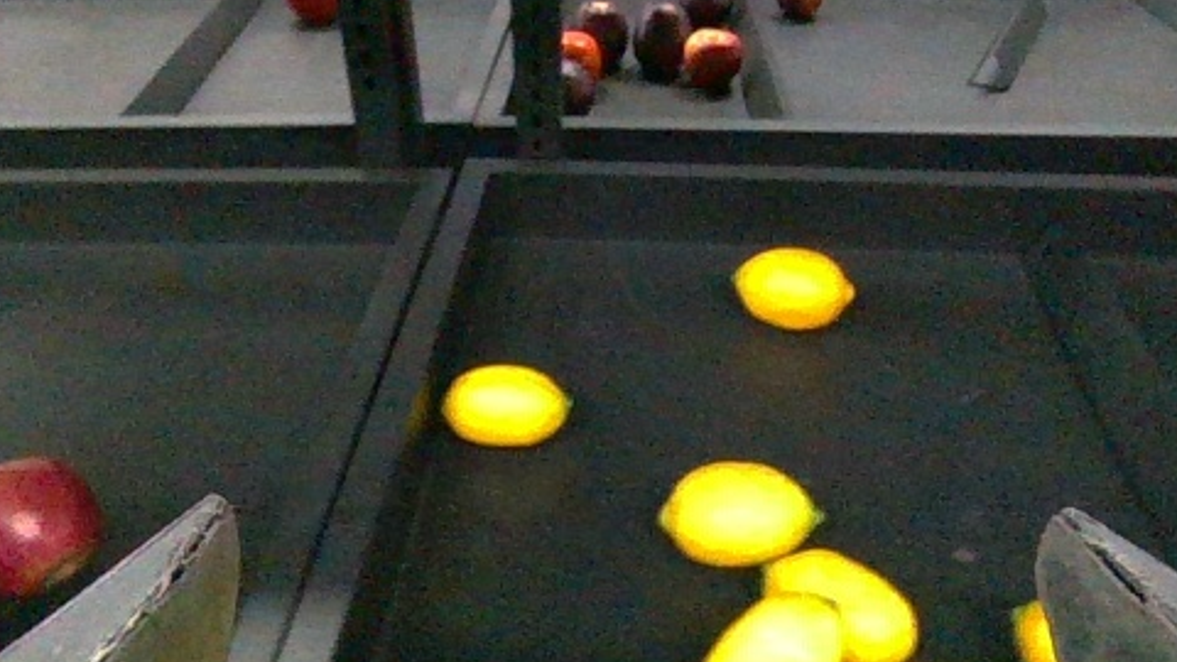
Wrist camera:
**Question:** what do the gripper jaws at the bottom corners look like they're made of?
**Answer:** They look like grey metal or hard plastic.

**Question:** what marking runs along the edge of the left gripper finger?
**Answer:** A dark, jagged line

**Question:** What's the lemons at 739,513's width?
**Answer:** 6.4 centimeters

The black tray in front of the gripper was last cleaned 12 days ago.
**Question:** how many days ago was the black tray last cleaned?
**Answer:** 12 days ago

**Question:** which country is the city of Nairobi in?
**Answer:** Nairobi is in Kenya.

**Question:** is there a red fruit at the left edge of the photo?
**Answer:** Yes, there is.

**Question:** The lemons at 739,513 — how long is it?
**Answer:** 9.8 centimeters

